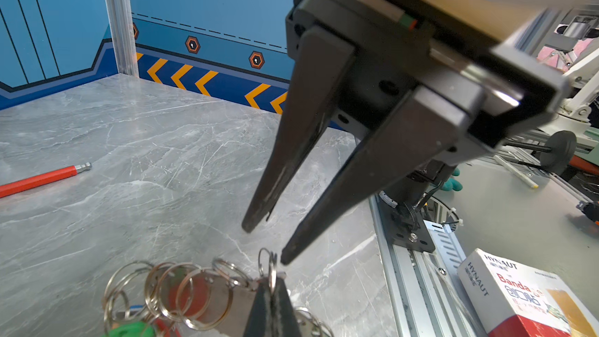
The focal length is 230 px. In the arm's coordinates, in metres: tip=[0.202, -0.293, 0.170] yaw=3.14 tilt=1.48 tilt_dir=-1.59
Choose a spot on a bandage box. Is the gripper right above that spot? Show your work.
Bandage box: at (544, 331)
Where the gripper would land: below the picture
Offset right in the picture ≈ 0.289 m
Offset up in the picture ≈ 0.053 m
Picture right, in the arm's axes = (cos(yaw), sin(yaw)) = (cos(3.14), sin(3.14)) = (-1.000, 0.002)
Picture up, in the arm's axes = (-sin(yaw), cos(yaw)) = (-0.002, -1.000)
Move = offset right × picture right + offset up × picture up = 0.289 × (-1.000, 0.002) + 0.053 × (-0.002, -1.000) = (-0.289, -0.052) m
New position = tip + move = (0.202, -0.293) + (-0.289, -0.052) = (-0.087, -0.345) m
Distance to move = √((-0.289)² + (-0.052)²) = 0.294 m
Lined up (within 0.02 m)? 0.294 ≥ 0.02, so no
